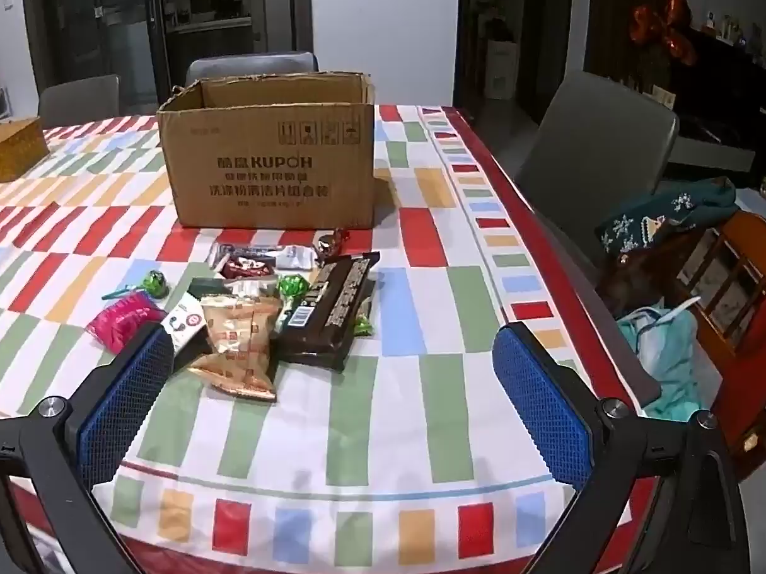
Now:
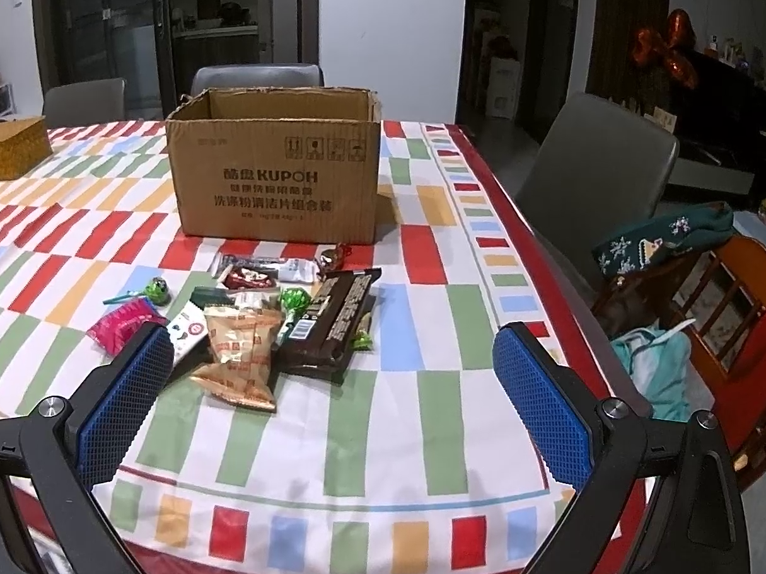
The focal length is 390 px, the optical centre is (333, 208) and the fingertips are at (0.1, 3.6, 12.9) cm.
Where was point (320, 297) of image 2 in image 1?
[318, 283]
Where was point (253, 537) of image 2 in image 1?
[257, 529]
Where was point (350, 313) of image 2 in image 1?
[348, 298]
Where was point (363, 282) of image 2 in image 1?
[361, 266]
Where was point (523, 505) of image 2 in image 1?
[531, 489]
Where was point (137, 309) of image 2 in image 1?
[135, 303]
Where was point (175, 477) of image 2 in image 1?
[176, 471]
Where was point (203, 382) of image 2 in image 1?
[202, 373]
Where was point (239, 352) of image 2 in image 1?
[236, 342]
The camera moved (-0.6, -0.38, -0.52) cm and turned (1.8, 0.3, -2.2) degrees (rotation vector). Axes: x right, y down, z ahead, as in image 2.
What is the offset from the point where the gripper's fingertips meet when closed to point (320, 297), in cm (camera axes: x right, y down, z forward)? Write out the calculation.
Match in image 1: (318, 283)
Lens distortion: small
With the camera's turn undone = (318, 283) rotated by (-1.8, -0.3, 2.2) degrees = (313, 295)
Shift in x = 313 - 320 = -7 px, too small to triangulate
Estimated depth ≈ 35.1 cm
Right of the camera = (x - centre x) * depth / focal length = (320 - 333) * 35.1 / 390 = -1.2 cm
Down from the camera = (y - centre y) * depth / focal length = (297 - 208) * 35.1 / 390 = 8.0 cm
From the fingertips = (right, down, depth) - fingertips = (-1.2, 8.0, 35.1) - (0.1, 3.6, 12.9) = (-1.3, 4.4, 22.2) cm
If I closed now, would that point be between the fingertips? no
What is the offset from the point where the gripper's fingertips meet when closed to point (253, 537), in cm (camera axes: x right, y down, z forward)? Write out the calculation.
Match in image 1: (257, 529)
Lens distortion: too large to triangulate
Estimated depth ≈ 17.3 cm
Right of the camera ≈ -4.9 cm
Down from the camera ≈ 20.3 cm
From the fingertips = (right, down, depth) - fingertips = (-4.9, 20.3, 17.3) - (0.1, 3.6, 12.9) = (-5.0, 16.7, 4.4) cm
If I closed now, would that point be between the fingertips? no
